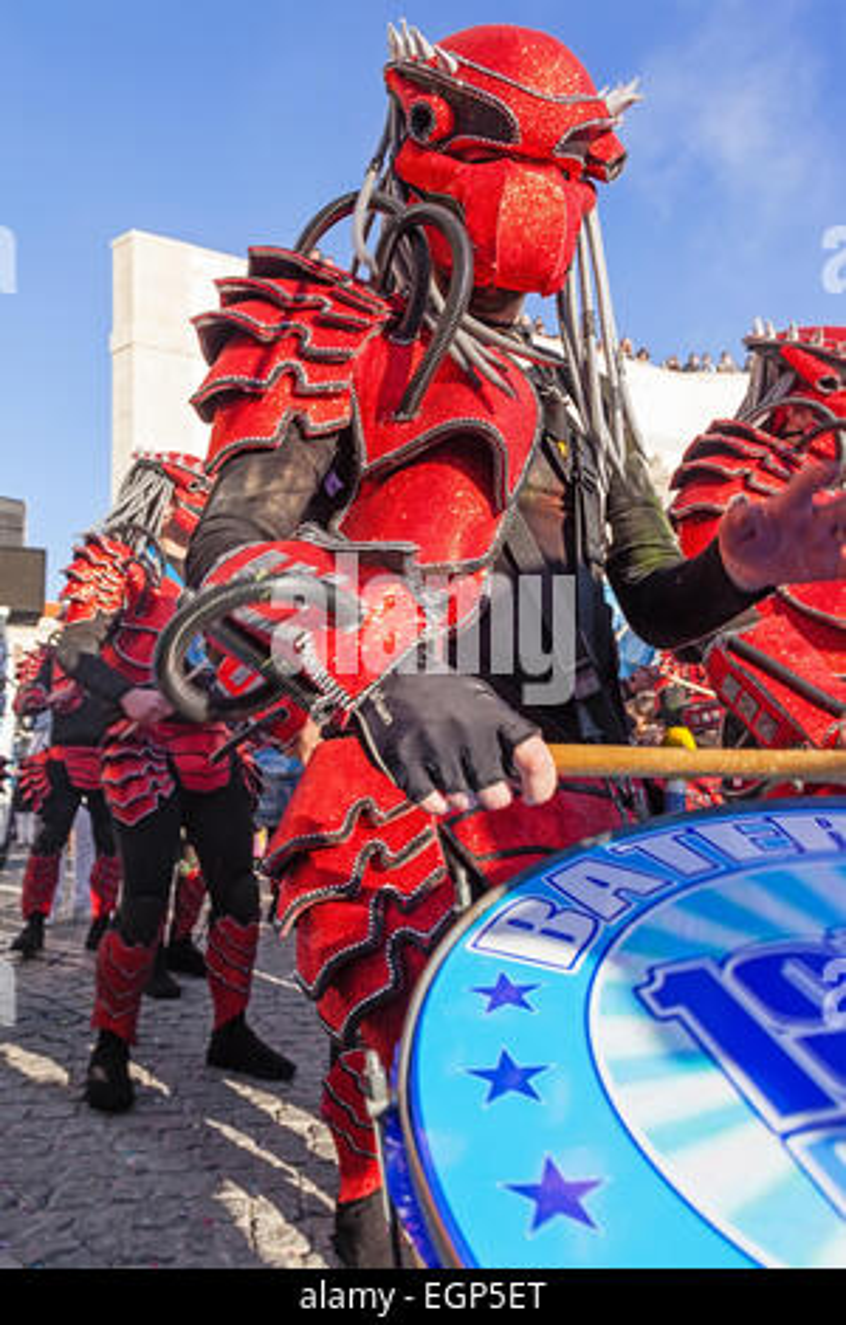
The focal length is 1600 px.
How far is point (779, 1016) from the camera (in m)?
1.571
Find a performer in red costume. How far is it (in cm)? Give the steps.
Position in the image: (162, 776)
Edge pixels: (133, 466), (212, 1064)
Size in the image = sqrt((212 - 133)^2 + (1064 - 466)^2) = 603 px
True size ≈ 153.4 cm
Distance from the camera = focal length * true size / size in the image = 1600 * 153.4 / 603 = 407.0 cm
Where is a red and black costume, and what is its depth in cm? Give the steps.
Position in the image: (435, 528)
Edge pixels: (368, 1255), (477, 29)
Size in the image = sqrt((477 - 368)^2 + (1255 - 29)^2) = 1231 px
True size ≈ 156.9 cm
Distance from the camera = focal length * true size / size in the image = 1600 * 156.9 / 1231 = 203.9 cm
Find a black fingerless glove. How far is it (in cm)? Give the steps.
Position in the image: (441, 734)
Edge pixels: (356, 717), (534, 734)
Size in the image = sqrt((534 - 356)^2 + (734 - 717)^2) = 179 px
True size ≈ 18.5 cm
Distance from the camera = focal length * true size / size in the image = 1600 * 18.5 / 179 = 165.4 cm
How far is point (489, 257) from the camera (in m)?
2.101
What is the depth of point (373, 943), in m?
1.984
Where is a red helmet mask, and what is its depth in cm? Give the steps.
Position in the image: (506, 148)
Edge pixels: (461, 32), (562, 286)
Size in the image = sqrt((562 - 461)^2 + (286 - 32)^2) = 273 px
True size ≈ 35.8 cm
Distance from the camera = focal length * true size / size in the image = 1600 * 35.8 / 273 = 209.8 cm
